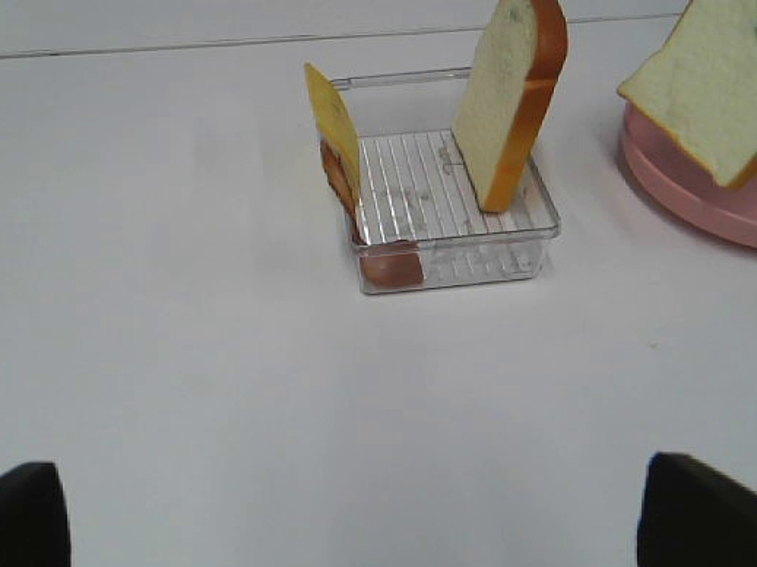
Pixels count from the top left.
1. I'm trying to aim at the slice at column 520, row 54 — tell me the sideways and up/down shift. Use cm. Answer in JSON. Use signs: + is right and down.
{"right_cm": 11.3, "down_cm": -6.6}
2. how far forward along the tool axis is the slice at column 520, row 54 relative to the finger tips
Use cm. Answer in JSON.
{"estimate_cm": 39.2}
